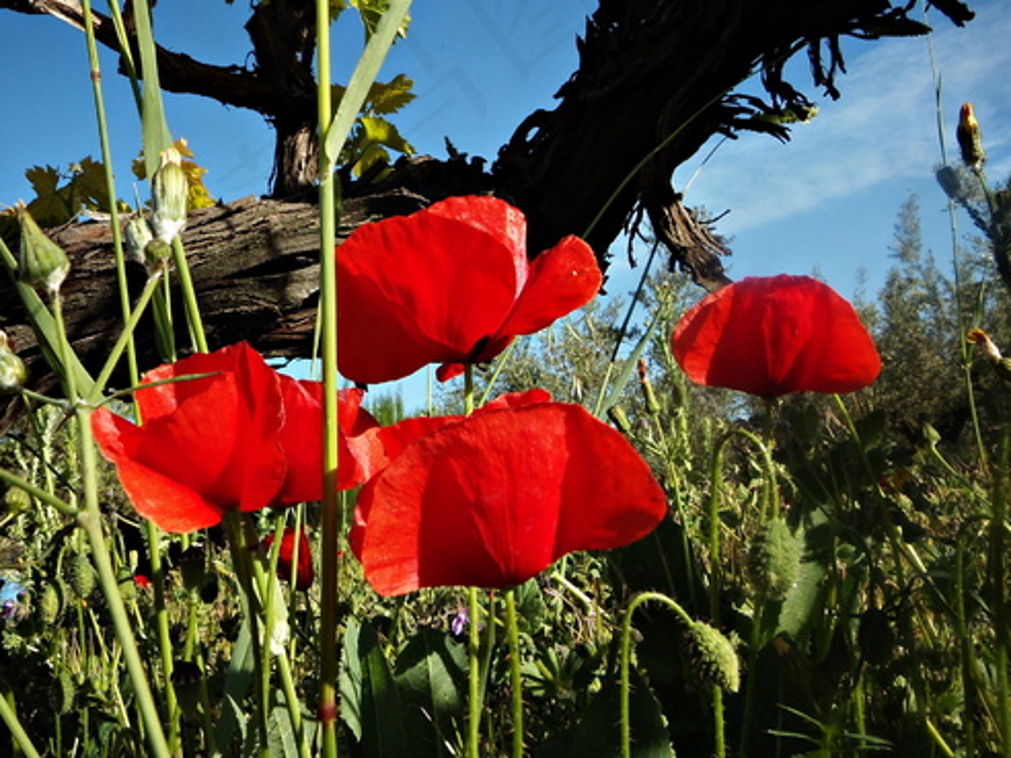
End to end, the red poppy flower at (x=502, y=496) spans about 6.8 centimetres.
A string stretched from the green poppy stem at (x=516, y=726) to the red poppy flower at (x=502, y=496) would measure 5.0 centimetres.
